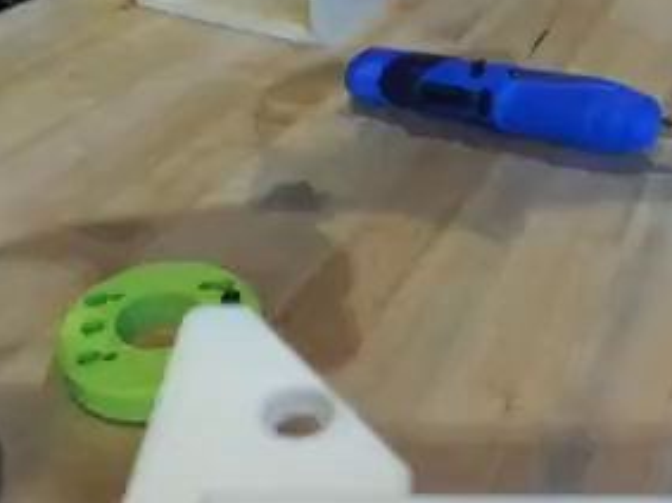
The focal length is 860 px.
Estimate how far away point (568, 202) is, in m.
0.502
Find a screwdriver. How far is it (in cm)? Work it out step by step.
Location: (571, 110)
Edges: (509, 134), (521, 68)
Size in the image = √((521 − 509)² + (134 − 68)²) = 67 px
Actual size ≈ 4.2 cm
Distance = focal length × actual size / size in the image = 860 × 4.2 / 67 = 53.9 cm
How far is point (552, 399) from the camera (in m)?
0.376
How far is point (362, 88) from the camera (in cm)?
58.1
